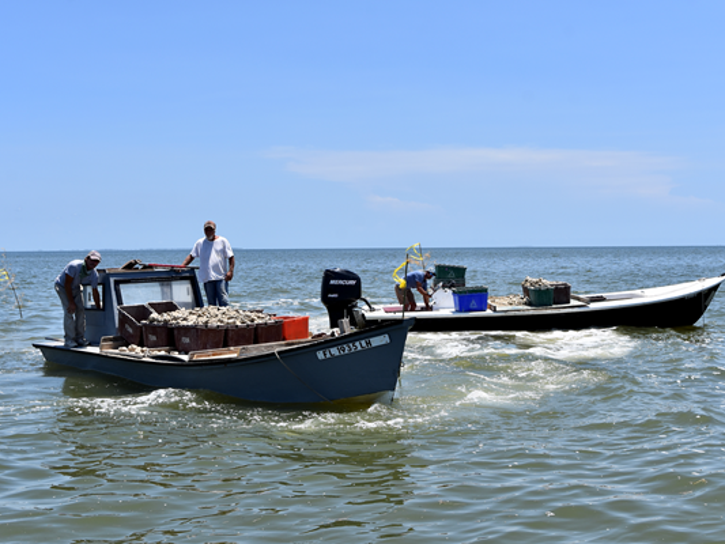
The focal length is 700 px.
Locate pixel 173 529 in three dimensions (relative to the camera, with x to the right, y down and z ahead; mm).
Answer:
(-1537, 2096, 5671)

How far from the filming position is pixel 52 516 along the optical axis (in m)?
6.02

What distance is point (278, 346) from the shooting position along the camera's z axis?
9.90 metres

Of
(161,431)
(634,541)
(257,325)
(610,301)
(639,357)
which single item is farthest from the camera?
(610,301)

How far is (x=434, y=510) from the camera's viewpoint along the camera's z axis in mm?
5989

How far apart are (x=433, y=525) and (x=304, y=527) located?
106 cm

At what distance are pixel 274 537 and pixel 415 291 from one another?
13766 millimetres

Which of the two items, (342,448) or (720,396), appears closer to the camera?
(342,448)

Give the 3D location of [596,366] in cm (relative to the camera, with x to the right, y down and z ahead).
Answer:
(426, 172, 1267)

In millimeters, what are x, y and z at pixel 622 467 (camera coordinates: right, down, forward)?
(2590, 1946, 6933)

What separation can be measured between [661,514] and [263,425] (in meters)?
4.78

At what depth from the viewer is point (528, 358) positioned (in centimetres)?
1362

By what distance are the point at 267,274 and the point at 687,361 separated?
185ft

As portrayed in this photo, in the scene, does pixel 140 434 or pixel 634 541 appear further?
pixel 140 434

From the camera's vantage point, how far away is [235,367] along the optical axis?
942cm

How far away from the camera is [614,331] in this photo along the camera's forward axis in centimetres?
1713

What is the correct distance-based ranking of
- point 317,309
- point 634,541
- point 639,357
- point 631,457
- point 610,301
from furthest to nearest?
point 317,309
point 610,301
point 639,357
point 631,457
point 634,541

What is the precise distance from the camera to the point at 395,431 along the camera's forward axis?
27.4 ft

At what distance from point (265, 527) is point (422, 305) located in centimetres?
1333

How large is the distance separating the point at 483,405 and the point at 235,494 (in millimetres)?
4289

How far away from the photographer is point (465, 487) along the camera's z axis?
6.47 m

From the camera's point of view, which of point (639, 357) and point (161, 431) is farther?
point (639, 357)

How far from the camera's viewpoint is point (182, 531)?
5.64 metres
